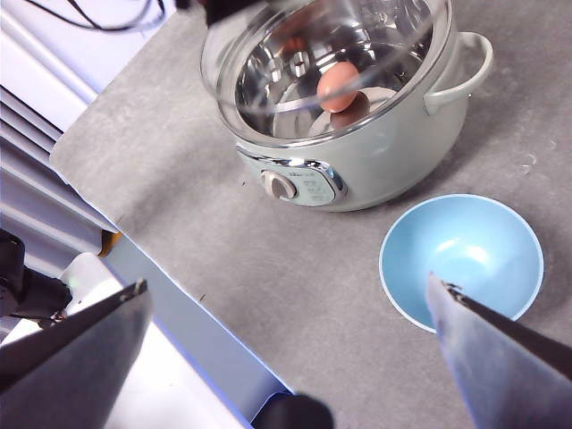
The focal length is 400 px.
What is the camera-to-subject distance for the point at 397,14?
0.413 metres

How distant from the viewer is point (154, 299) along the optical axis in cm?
12.3

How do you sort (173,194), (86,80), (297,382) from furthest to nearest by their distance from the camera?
(86,80) > (173,194) > (297,382)

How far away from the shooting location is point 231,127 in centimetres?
39.2

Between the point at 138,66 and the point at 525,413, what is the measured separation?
2.911 ft

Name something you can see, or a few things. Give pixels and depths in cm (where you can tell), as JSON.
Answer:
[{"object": "raised lid", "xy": [260, 106]}, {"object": "open steamer", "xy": [375, 171], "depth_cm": 36.7}, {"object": "brown egg", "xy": [337, 87], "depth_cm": 41.8}, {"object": "bowl", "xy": [462, 259], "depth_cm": 36.3}]

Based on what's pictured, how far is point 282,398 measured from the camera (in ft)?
0.940

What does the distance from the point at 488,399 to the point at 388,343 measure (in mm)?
277

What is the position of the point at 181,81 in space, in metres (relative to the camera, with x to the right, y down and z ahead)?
(-0.199, -0.235, 0.723)

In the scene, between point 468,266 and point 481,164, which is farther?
point 481,164

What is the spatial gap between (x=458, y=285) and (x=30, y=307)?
1.621 feet

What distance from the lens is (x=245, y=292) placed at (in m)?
0.451

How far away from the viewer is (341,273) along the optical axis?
416mm

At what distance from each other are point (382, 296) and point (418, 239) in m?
0.065

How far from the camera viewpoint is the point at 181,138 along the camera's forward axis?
0.641 metres

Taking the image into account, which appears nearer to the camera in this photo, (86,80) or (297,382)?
(297,382)

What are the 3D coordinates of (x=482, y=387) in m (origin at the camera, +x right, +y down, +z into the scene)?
(0.047, 0.043, 0.101)

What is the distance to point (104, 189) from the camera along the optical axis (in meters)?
0.657
